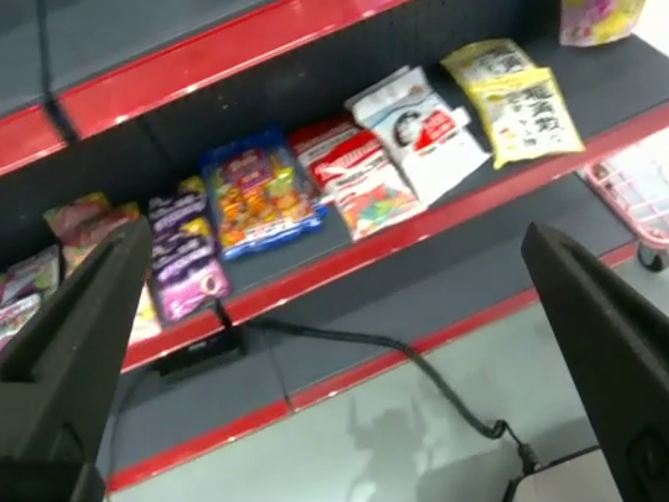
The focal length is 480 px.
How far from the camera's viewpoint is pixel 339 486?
3.438 ft

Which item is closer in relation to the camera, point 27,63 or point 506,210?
point 27,63

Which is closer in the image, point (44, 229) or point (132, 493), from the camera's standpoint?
point (44, 229)

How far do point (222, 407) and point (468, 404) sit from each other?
556 millimetres

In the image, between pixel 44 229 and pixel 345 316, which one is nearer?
pixel 44 229

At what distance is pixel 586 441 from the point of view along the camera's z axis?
105.1 cm

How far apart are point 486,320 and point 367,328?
0.276 metres

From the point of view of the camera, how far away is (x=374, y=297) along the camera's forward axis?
1163 millimetres

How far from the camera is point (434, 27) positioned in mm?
881

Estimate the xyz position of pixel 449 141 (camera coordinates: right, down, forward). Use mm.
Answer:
(187, -177, 801)

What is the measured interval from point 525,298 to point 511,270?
7.2 centimetres

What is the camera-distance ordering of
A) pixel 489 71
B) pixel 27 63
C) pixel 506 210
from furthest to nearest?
pixel 506 210 > pixel 489 71 > pixel 27 63

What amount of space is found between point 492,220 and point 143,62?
3.260ft

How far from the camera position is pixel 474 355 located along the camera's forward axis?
1.155 metres

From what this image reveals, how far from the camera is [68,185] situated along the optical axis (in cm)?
81.9

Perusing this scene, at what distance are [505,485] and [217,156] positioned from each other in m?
0.887

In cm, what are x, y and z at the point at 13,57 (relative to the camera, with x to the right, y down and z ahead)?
(-30.3, -18.3, 44.0)

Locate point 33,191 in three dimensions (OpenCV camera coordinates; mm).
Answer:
(-519, -103, 803)

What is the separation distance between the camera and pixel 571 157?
2.642ft

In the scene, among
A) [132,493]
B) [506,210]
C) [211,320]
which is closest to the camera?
[211,320]

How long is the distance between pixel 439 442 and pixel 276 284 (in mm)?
586

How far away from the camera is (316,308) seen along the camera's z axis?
1.158 meters

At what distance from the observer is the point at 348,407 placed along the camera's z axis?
3.676 ft
